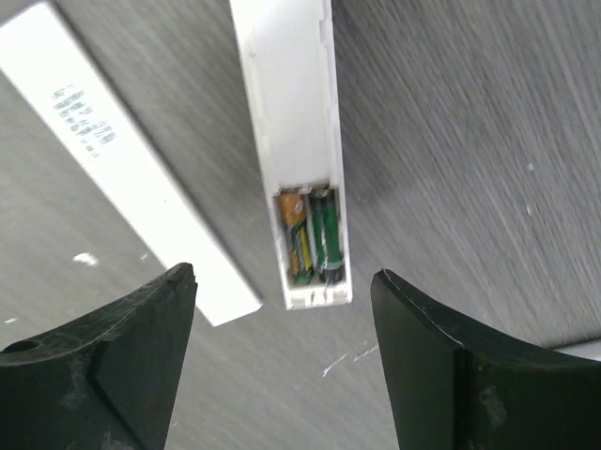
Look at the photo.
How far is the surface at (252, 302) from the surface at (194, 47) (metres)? About 0.119 metres.
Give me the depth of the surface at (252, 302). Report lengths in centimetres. About 20.3 centimetres.
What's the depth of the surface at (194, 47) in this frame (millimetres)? About 143 millimetres.
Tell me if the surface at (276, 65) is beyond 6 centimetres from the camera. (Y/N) Y.
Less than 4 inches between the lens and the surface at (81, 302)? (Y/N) N.
